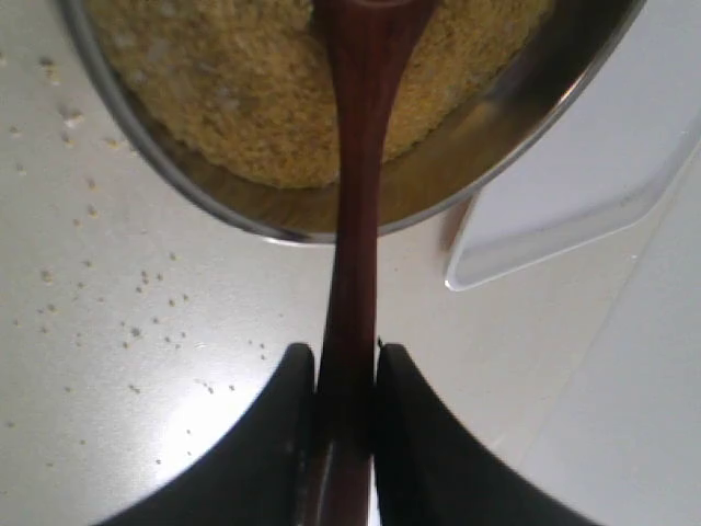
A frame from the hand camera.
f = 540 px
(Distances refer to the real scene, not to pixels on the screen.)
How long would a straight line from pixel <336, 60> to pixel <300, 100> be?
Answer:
1.2 cm
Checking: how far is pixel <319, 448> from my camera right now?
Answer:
9.9 cm
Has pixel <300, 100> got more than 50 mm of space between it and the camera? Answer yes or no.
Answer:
yes
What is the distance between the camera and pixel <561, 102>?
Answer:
15.2 cm
